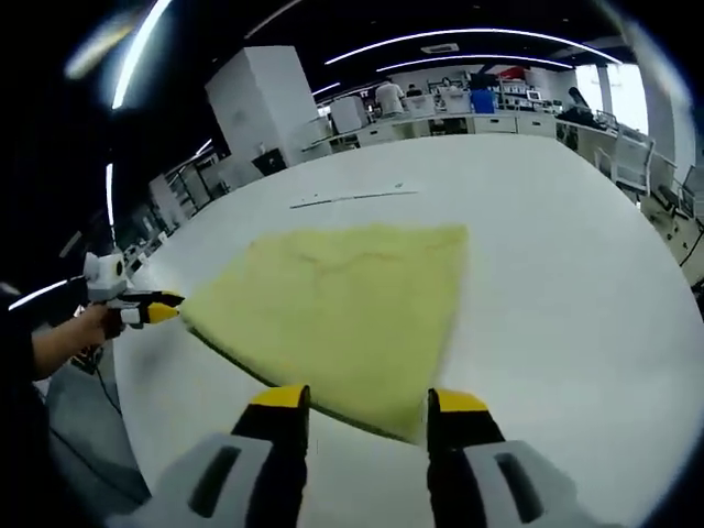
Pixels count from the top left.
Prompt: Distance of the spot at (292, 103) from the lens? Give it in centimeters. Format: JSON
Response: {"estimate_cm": 189.2}

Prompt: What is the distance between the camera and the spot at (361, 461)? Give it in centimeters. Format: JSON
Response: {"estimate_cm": 10.7}

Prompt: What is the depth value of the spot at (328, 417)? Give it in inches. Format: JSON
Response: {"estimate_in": 5.3}

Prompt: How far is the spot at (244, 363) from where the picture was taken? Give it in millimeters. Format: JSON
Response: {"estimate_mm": 188}

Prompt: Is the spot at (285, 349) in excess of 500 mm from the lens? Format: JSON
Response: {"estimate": false}

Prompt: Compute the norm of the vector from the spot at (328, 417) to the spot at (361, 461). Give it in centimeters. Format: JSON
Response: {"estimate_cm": 3.9}

